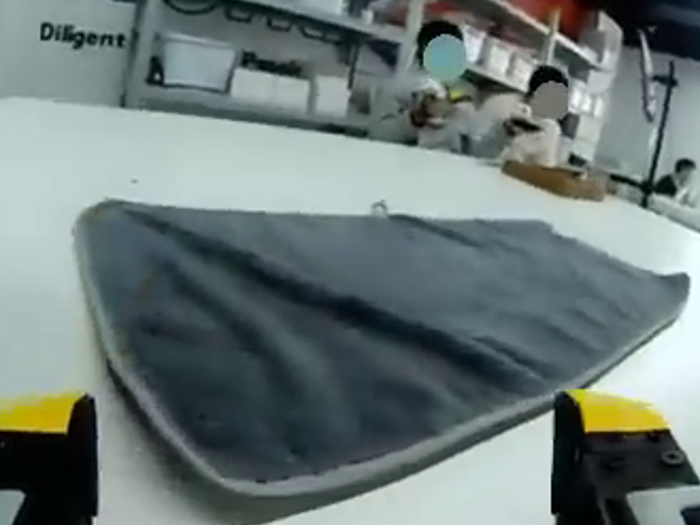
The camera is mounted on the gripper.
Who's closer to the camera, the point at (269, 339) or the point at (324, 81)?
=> The point at (269, 339).
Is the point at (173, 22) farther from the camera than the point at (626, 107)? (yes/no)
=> No.
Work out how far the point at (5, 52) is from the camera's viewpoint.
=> About 1.74 metres.
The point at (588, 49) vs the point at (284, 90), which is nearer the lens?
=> The point at (284, 90).
